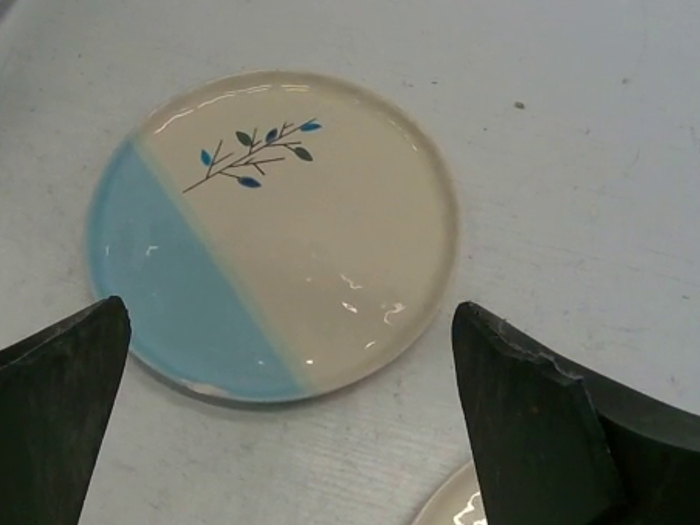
<question>You're trying to reach the plate located at (x=273, y=236). Move left or right?</question>
<answer>left</answer>
<question>Would the plate located at (x=273, y=236) remain out ahead of the end effector after it moves 0.066 metres forward? Write 1 for yes and 0 for no.</question>
<answer>1</answer>
